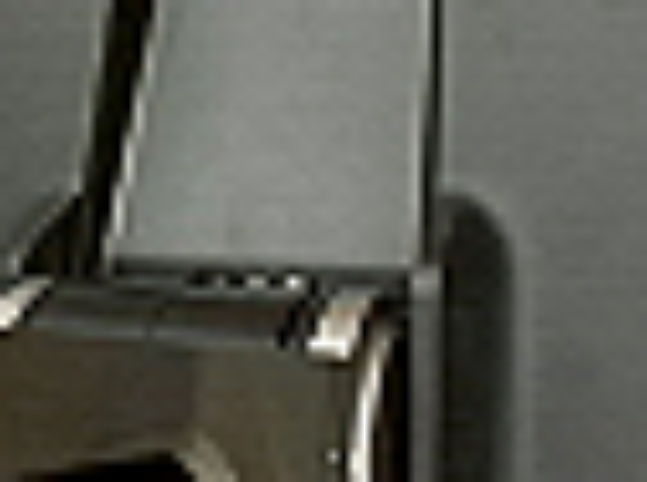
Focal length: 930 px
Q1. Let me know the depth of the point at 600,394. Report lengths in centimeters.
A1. I'd estimate 40.4cm.

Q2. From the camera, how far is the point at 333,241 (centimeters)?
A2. Roughly 46.6cm.

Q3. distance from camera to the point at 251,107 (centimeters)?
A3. I'd say 50.1cm.

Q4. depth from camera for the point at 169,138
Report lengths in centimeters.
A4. Somewhere near 51.0cm.

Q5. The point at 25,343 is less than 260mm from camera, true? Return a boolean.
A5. True

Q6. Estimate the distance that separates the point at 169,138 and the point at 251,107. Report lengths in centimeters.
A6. About 5.0cm.

